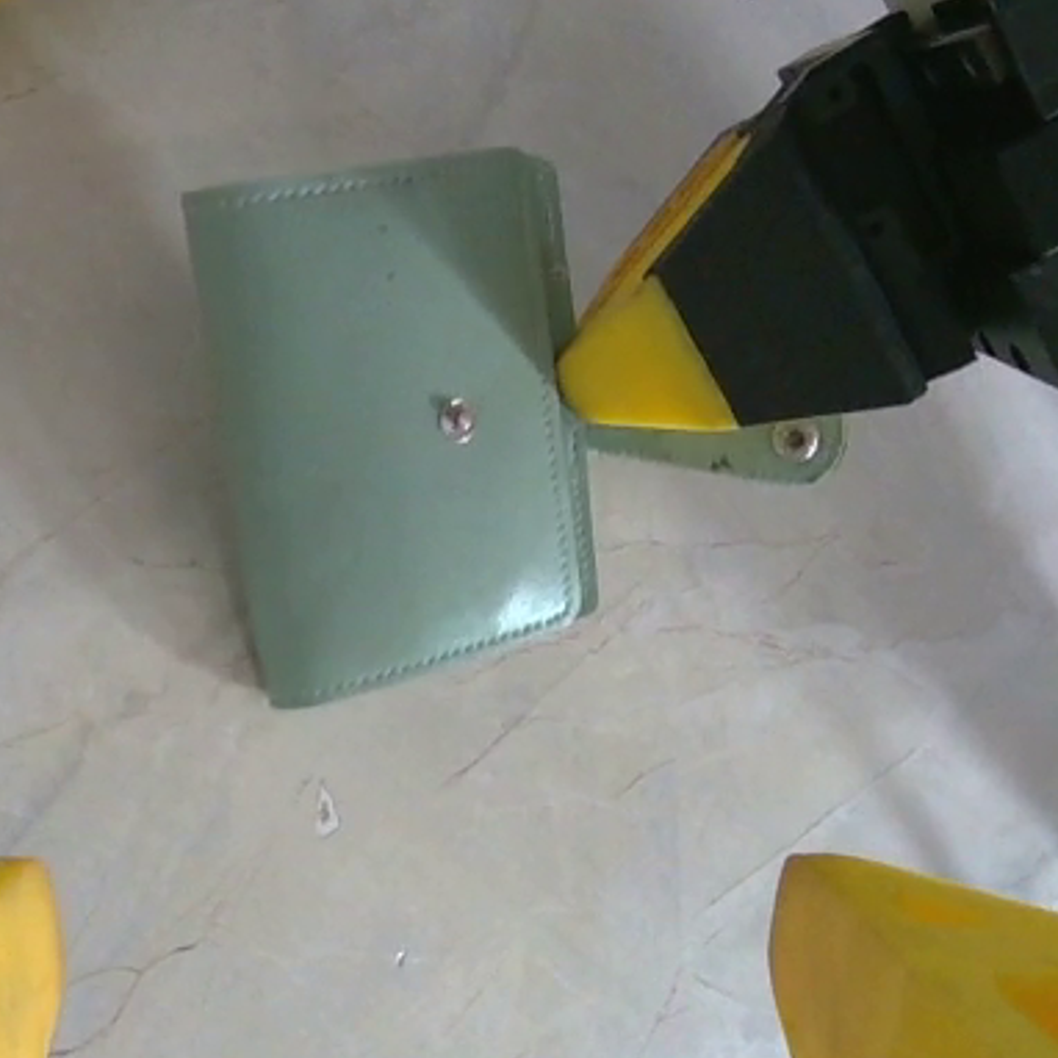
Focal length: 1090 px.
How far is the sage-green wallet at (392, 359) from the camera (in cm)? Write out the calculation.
True size: about 10.1 cm
Endpoints: (366, 170), (435, 667)
Size in pixels = sqrt((435 - 366)^2 + (667 - 170)^2) = 502 px
Distance from the camera = focal length * true size / size in pixels = 1090 * 10.1 / 502 = 21.9 cm
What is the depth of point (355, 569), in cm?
21.8
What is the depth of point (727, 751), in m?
0.292
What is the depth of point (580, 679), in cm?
27.3
